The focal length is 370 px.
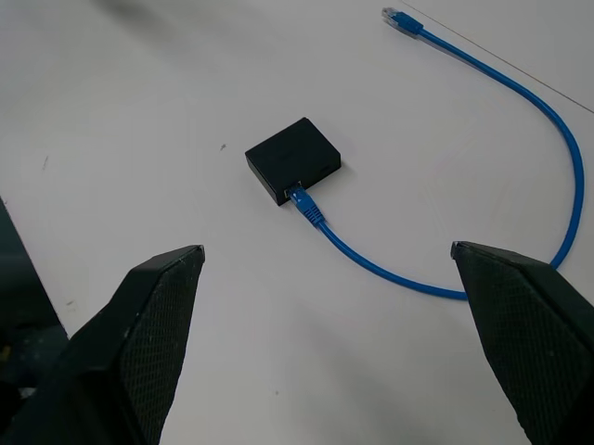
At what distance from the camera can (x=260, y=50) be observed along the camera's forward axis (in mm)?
322

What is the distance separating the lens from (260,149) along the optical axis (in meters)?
0.25

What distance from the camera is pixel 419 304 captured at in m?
0.21

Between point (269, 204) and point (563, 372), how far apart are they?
20.6cm

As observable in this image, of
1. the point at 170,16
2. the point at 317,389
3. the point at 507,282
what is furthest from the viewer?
the point at 170,16

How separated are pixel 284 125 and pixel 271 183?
65 mm

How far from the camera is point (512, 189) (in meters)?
0.24

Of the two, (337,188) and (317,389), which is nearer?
(317,389)

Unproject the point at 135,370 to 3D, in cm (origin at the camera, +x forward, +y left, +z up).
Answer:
(6.0, 2.6, -2.5)

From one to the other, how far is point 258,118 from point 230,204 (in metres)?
0.08

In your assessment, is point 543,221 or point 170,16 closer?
point 543,221

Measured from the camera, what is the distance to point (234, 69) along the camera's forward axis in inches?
12.36

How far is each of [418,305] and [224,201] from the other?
0.472ft

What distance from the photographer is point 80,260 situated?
25.8 cm

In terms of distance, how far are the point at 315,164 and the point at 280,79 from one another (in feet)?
0.34

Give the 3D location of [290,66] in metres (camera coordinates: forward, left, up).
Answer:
(0.310, 0.002, 0.132)

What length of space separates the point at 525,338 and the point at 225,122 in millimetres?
259

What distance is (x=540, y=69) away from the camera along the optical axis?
0.28 m

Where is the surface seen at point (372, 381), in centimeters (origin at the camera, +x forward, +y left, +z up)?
(19.1, -4.2, -8.4)

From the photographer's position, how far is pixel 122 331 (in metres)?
0.06

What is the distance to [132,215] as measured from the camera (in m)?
0.27

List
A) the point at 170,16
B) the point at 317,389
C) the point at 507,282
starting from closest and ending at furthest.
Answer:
the point at 507,282, the point at 317,389, the point at 170,16

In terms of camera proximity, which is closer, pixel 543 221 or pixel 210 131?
pixel 543 221
